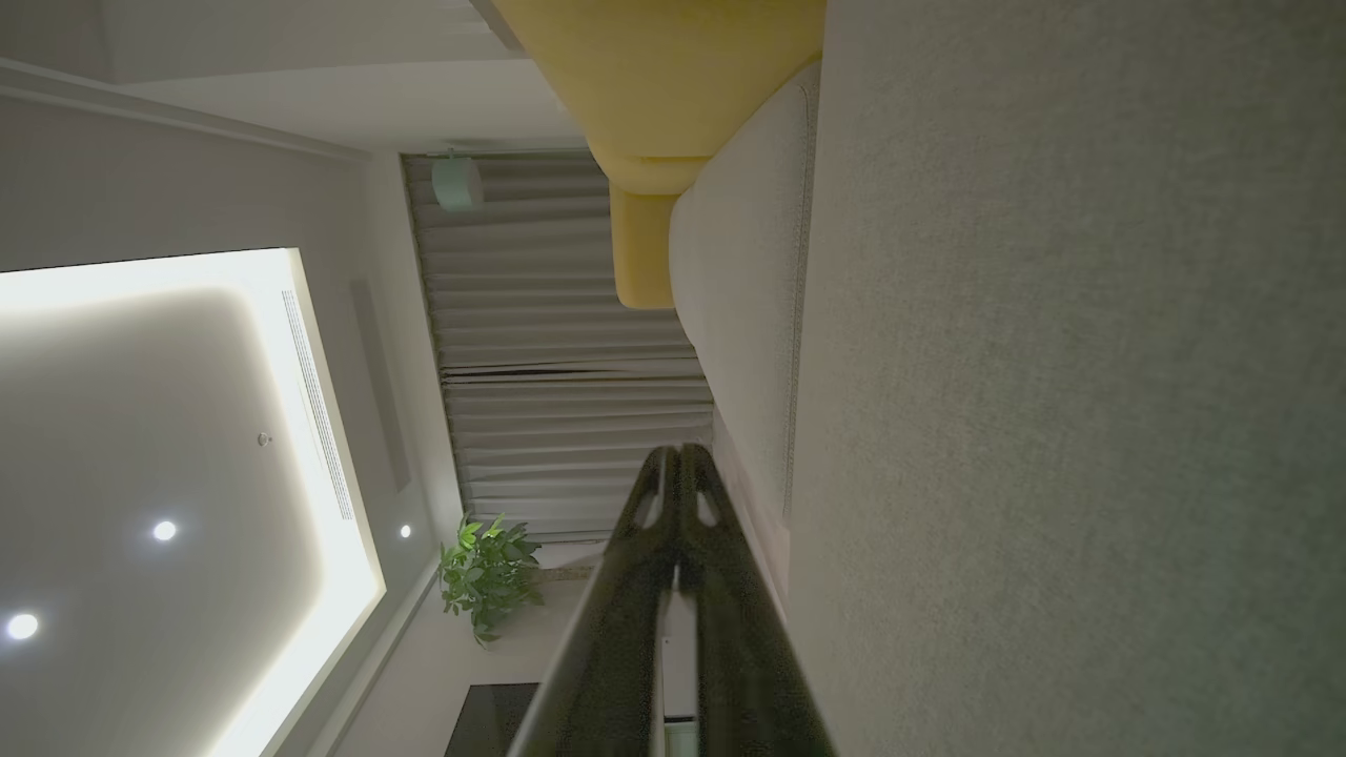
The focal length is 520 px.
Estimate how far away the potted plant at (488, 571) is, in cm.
327.7
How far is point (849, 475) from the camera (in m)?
0.287
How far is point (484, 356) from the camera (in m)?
3.843
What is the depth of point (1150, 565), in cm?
11.9
